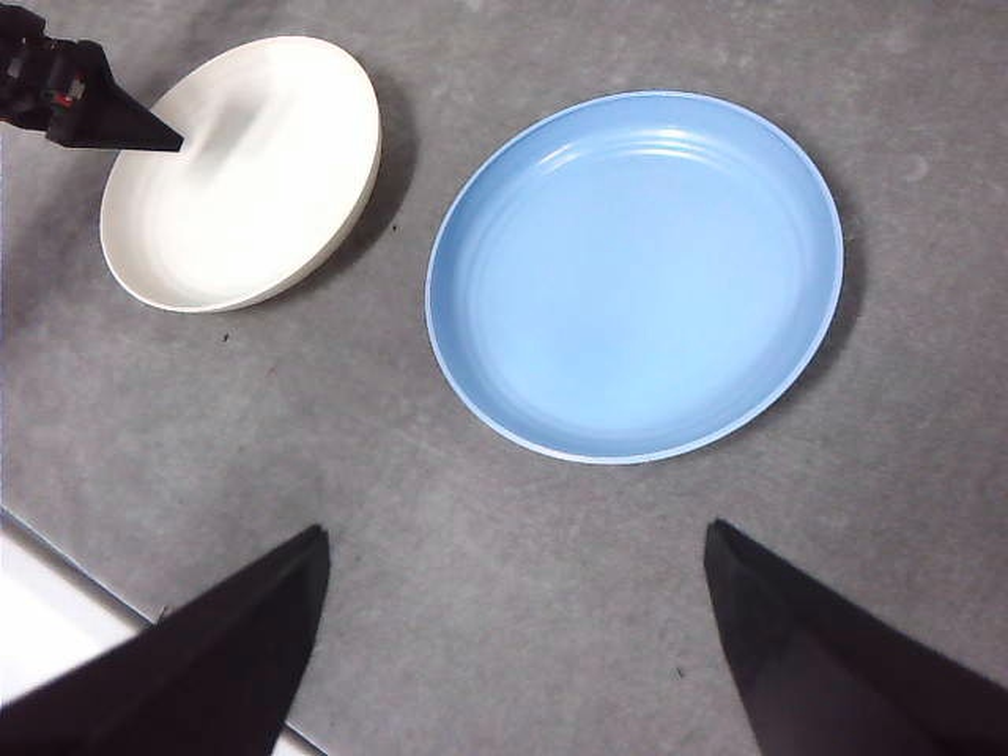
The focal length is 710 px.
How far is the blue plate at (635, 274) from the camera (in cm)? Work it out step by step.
Physical span ≈ 19.5 cm
Edges: (427, 277), (840, 277)
Span in pixels = 840 − 427 = 413 px
Depth = focal length × physical span ÷ span in pixels = 710 × 19.5 ÷ 413 = 33.5 cm
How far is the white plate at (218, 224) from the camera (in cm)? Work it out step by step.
Physical span ≈ 19.5 cm
Edges: (130, 292), (357, 65)
Span in pixels = √((357 − 130)² + (292 − 65)²) = 321 px
Depth = focal length × physical span ÷ span in pixels = 710 × 19.5 ÷ 321 = 43.1 cm
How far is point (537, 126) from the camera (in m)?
0.382
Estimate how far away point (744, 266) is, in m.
0.344
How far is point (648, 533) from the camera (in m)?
0.319
